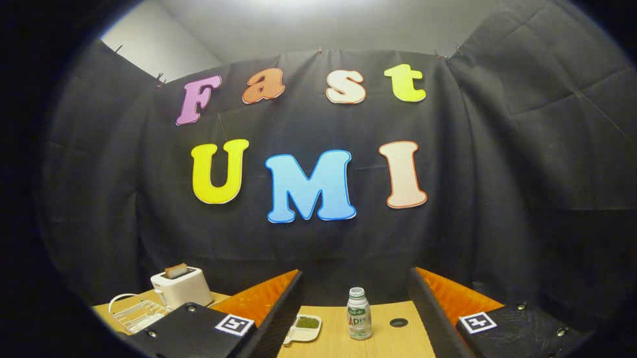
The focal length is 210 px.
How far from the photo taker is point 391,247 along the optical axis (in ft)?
2.406

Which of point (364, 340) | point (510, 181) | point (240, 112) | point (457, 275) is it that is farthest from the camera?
point (240, 112)

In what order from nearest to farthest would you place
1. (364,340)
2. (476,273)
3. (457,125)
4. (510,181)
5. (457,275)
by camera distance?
(364,340), (510,181), (476,273), (457,275), (457,125)

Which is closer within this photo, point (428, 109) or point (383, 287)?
point (383, 287)

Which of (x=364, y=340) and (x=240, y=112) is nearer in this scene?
(x=364, y=340)

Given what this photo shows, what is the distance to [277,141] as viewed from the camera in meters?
0.844

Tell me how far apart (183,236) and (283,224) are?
0.510 m

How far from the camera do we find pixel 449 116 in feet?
2.545

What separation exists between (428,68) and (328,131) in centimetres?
66.9

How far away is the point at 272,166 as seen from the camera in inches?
32.58

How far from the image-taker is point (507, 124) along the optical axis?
52.5 cm

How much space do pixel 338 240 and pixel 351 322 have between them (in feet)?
1.269

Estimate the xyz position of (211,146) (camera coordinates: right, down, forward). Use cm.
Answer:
(-48.7, -17.0, 86.8)

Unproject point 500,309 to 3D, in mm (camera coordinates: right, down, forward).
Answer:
(77, 67, 50)

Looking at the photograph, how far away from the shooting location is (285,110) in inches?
34.10

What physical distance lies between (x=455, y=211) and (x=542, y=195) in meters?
0.368

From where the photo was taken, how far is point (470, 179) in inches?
27.16

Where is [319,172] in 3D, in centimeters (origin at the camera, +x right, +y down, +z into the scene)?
(0.4, -2.7, 81.0)

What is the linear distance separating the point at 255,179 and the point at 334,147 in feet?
1.121

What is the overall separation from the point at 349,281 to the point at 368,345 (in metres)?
0.361

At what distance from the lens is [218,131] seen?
87.8 centimetres

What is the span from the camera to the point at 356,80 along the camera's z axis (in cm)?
87.4
